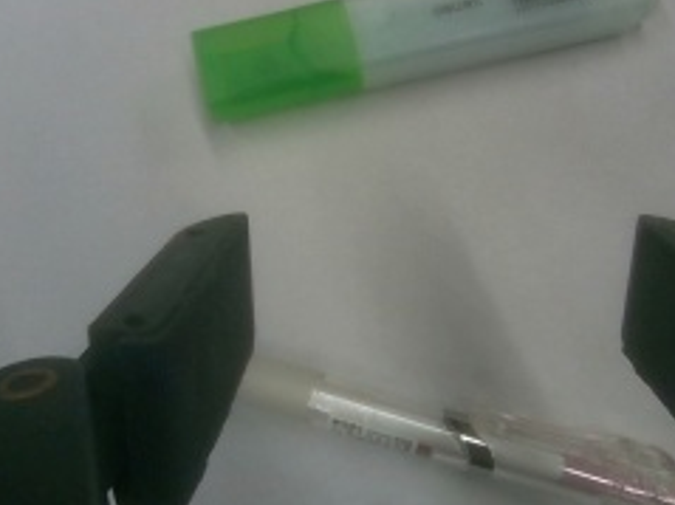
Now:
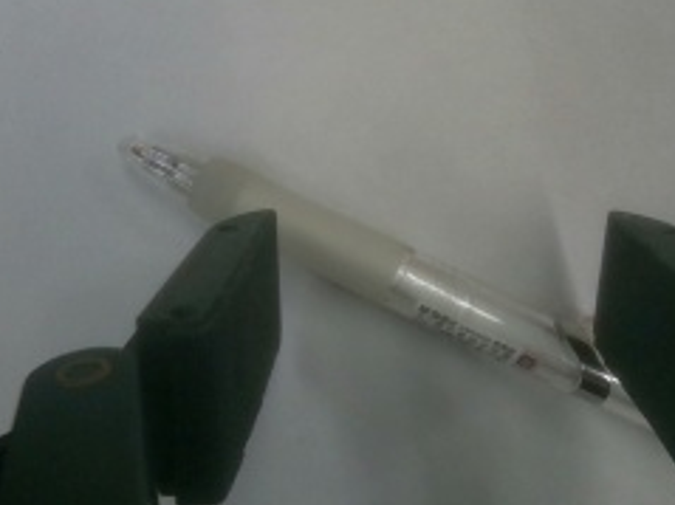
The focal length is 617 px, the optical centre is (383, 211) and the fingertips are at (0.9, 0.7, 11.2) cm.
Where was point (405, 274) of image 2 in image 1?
[318, 394]
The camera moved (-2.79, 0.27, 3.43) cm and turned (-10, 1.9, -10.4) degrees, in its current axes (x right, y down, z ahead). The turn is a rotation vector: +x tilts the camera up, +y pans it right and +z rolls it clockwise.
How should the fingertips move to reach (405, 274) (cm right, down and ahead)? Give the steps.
In image 1: (318, 394)
Lens distortion: small
Corrected for the turn = (318, 394) rotated by (10, -1.9, 10.4) degrees = (278, 267)
Shift in x = 278 - 405 = -127 px
Pixels from centre = 278 - 383 = -105 px
Depth = (focal length * move right - pixels from centre * move ahead) / shift = (617 * (-2.79) - (-105) * 3.43) / (-127) = (-1721.43 - (-360.15)) / (-127) = -1361.28 / (-127) = 10.7 cm
Right of the camera = (x - centre x) * depth / focal length = (405 - 383) * 10.7 / 617 = 0.4 cm
Down from the camera = (y - centre y) * depth / focal length = (274 - 211) * 10.7 / 617 = 1.1 cm
Offset = (right, down, depth) - fingertips = (0.4, 1.1, 10.7) - (0.9, 0.7, 11.2) = (-0.5, 0.4, -0.5) cm
Between the fingers? yes
